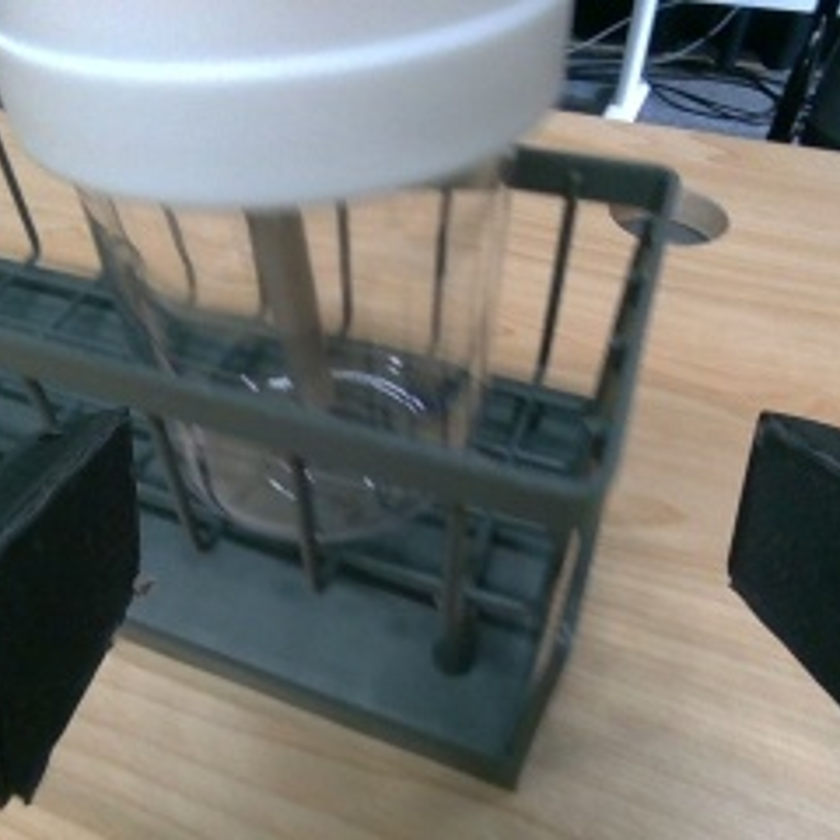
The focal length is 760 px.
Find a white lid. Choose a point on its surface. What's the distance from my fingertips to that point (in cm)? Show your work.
Where the fingertips would meet: at (419, 463), depth ≈ 11.2 cm
White lid: at (229, 103), depth ≈ 8.2 cm
Ahead = object depth - fingertip depth = 8.2 - 11.2 = -3.0 cm
Right of the fingertips ≈ -2.3 cm
Down from the fingertips ≈ -4.1 cm
Total distance = sqrt(ahead^2 + right^2 + down^2) = sqrt((-3.0)^2 + (-2.3)^2 + (-4.1)^2) = 5.6 cm
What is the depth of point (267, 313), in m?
0.11
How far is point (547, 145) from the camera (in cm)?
37.9
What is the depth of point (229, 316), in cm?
11.0
